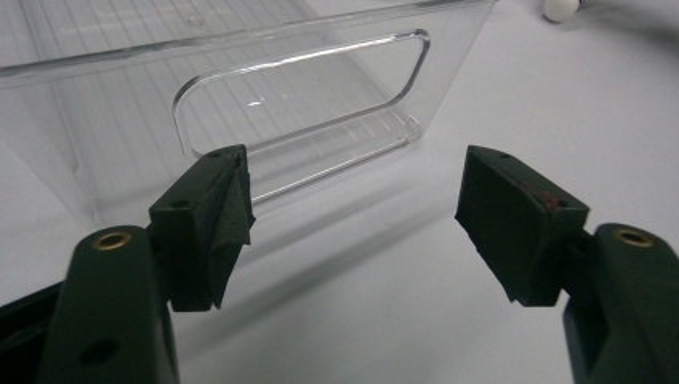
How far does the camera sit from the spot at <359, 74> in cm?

20.8

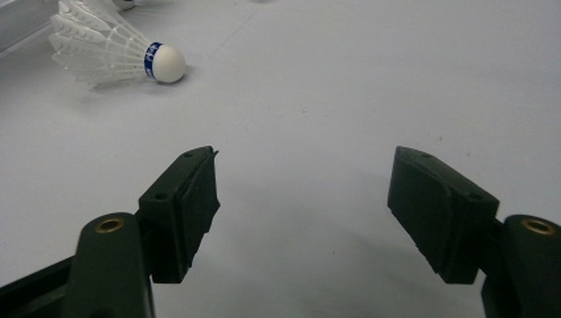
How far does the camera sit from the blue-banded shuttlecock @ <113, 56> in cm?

19.5

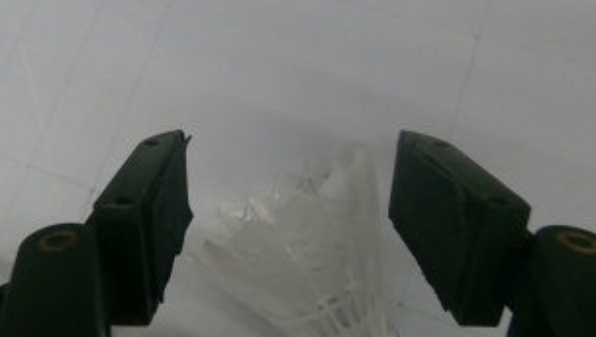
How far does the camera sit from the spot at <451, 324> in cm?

14.9

